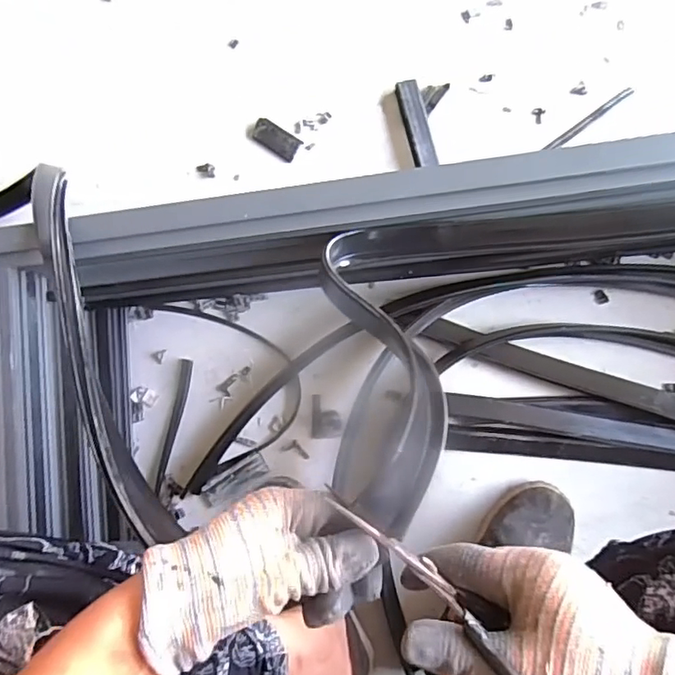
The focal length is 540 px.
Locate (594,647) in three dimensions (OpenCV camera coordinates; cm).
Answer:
(11.8, 14.2, 24.8)

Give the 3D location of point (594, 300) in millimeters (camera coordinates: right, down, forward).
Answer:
(311, -45, 656)

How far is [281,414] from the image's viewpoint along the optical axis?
684 mm

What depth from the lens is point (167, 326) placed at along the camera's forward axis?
71.2 cm

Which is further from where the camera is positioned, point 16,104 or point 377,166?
point 16,104

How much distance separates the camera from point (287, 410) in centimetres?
68.3

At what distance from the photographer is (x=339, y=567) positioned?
0.906 ft

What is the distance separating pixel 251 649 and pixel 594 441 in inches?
16.75

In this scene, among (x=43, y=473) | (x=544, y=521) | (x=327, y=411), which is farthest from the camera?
(x=327, y=411)

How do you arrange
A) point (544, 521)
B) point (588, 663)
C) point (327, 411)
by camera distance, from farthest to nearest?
point (327, 411) > point (544, 521) > point (588, 663)

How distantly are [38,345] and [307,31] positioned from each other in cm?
53.3

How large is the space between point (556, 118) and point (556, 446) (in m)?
0.406

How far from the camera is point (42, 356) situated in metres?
0.547

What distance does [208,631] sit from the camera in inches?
10.04

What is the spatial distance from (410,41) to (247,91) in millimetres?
226

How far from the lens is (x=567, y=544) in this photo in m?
0.605

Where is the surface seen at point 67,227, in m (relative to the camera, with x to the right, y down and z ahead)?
(-0.239, -0.097, 0.479)

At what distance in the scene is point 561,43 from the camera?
0.691m

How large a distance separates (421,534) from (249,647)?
245 mm

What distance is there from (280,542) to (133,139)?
70.2 cm

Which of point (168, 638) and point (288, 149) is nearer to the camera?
point (168, 638)

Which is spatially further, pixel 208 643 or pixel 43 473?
pixel 43 473

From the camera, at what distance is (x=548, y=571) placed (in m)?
0.272
